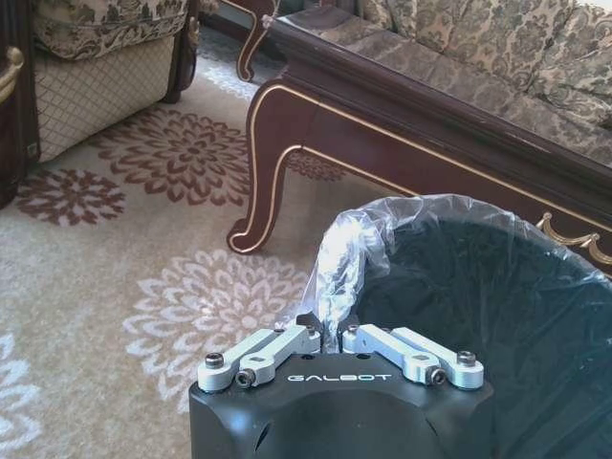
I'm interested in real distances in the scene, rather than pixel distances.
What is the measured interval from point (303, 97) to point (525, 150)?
15.27 inches

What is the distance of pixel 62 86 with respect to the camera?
2.504 feet

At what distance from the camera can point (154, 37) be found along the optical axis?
962mm

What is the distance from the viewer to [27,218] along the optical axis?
0.737 meters

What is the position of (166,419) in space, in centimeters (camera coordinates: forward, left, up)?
(55.6, 20.7, -27.2)

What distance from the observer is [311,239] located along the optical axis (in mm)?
1034

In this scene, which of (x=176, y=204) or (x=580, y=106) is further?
(x=580, y=106)

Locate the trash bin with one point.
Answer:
(478, 288)

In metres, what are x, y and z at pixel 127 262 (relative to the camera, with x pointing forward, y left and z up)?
(0.749, 0.357, -0.053)

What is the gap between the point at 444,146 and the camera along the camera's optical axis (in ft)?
2.190

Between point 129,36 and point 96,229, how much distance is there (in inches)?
17.16

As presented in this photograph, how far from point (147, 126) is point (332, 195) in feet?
2.048

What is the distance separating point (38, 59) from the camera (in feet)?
2.240

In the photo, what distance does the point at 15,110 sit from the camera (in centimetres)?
66.0

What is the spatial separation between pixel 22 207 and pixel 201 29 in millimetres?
1898

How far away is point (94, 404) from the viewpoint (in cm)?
53.6

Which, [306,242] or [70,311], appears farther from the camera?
[306,242]

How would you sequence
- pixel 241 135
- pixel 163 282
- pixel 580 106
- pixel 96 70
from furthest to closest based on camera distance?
1. pixel 580 106
2. pixel 241 135
3. pixel 96 70
4. pixel 163 282
